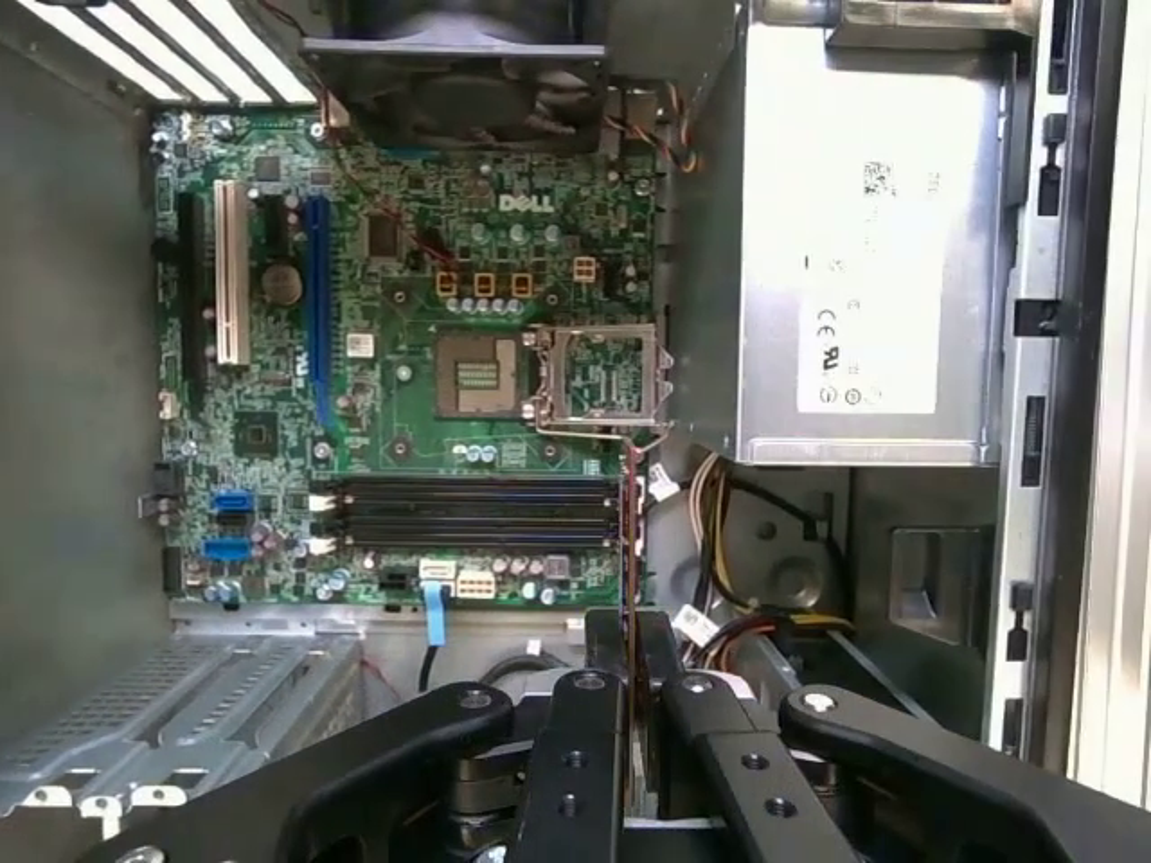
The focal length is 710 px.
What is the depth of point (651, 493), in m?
0.359
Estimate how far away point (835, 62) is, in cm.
20.5
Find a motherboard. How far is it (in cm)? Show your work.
Location: (409, 349)
Opposite edges: (163, 357), (659, 371)
Span in the image = √((659 − 163)² + (371 − 357)²) = 496 px
Actual span ≈ 24.3 cm
Distance from the camera = focal length × actual span ÷ span in the image = 710 × 24.3 ÷ 496 = 34.8 cm
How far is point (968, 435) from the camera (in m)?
0.216
